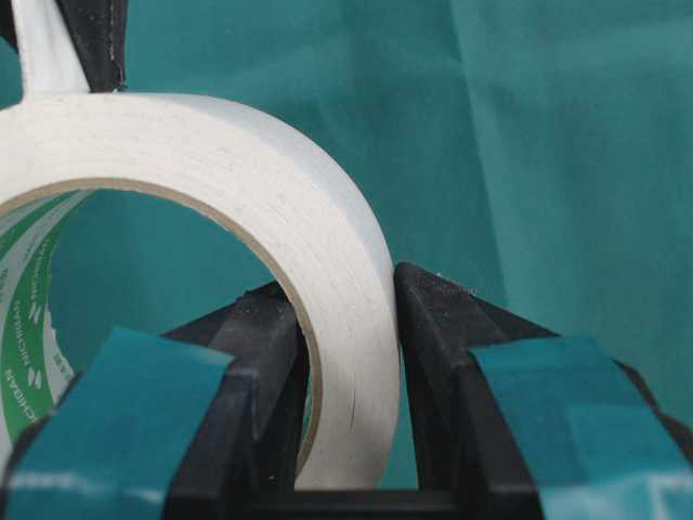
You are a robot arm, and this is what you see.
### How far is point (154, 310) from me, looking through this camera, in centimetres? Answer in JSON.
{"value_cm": 35.6}

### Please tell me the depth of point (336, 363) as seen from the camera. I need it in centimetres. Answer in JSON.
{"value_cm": 12.5}

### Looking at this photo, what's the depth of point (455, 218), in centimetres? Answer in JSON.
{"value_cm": 34.2}

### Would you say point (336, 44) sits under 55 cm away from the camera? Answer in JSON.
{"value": true}

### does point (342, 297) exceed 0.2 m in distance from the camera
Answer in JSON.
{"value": false}

